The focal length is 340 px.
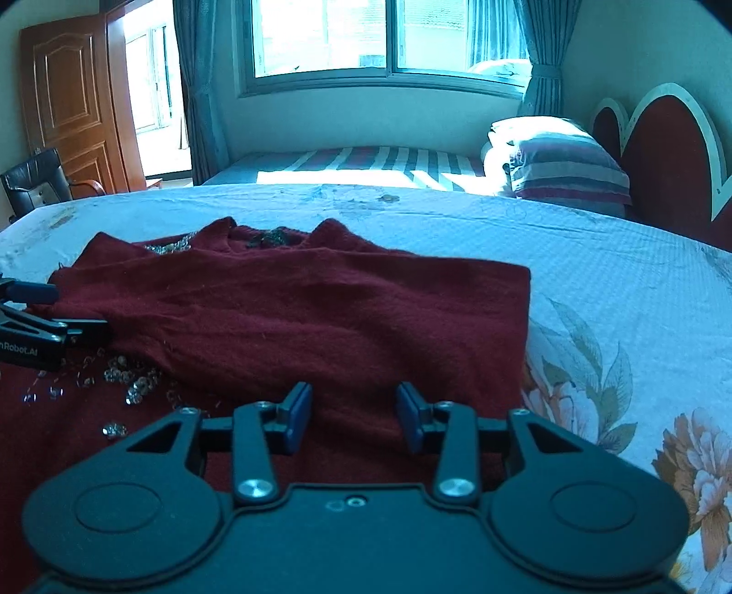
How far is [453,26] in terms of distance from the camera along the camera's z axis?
1306 millimetres

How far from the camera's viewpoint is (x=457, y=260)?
0.724 ft

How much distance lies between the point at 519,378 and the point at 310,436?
10.7cm

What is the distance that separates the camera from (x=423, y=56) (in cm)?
145.4

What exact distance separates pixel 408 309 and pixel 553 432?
0.127 m

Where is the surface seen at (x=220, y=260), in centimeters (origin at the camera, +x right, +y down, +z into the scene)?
(-10.2, -3.8, 23.7)

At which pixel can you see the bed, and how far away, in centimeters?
(617,273), 26.9 centimeters

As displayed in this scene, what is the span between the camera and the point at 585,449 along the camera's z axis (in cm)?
6.4

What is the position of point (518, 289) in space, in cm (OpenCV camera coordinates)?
(10.3, -1.4, 20.2)

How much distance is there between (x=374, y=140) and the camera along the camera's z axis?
1682mm

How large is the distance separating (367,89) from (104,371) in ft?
5.948

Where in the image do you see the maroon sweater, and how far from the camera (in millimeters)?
(320,315), 202 millimeters

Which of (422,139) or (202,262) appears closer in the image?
(202,262)

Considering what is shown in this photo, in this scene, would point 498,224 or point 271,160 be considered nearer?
point 498,224

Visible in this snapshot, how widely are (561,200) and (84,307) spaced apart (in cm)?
124.3

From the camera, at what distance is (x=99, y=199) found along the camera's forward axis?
54.0cm

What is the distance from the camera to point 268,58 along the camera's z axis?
5.106 ft

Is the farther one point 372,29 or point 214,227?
point 372,29

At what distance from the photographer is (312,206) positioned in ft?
1.284
